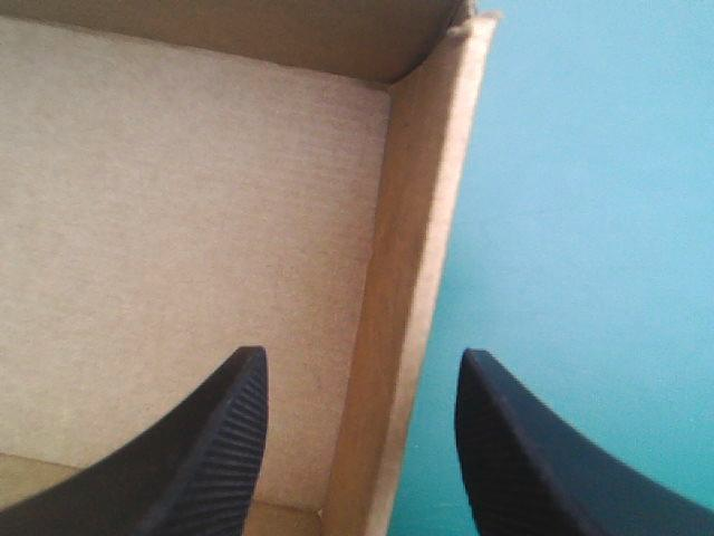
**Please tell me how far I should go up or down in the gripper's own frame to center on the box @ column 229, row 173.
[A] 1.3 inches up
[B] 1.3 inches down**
[A]

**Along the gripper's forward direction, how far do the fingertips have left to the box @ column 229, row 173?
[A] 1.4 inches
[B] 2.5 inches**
[B]

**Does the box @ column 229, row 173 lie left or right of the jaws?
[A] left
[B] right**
[A]

